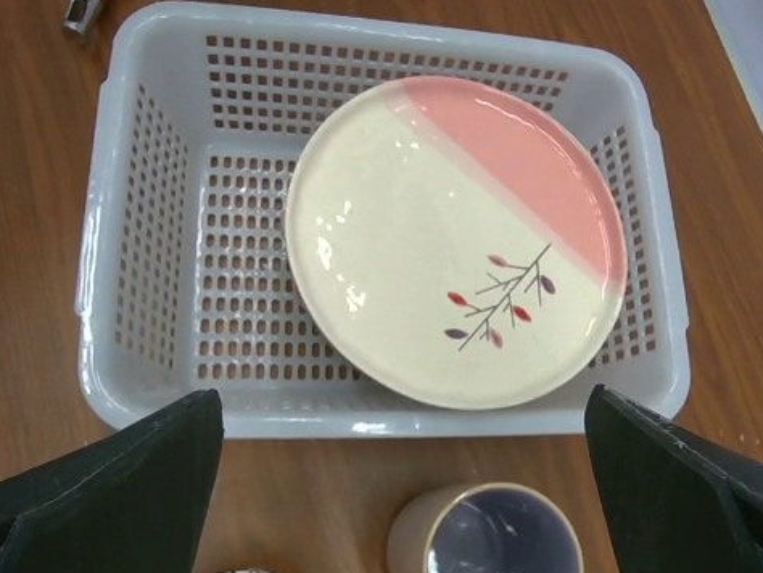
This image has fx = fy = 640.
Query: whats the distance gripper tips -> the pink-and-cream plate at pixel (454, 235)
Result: 24.0 cm
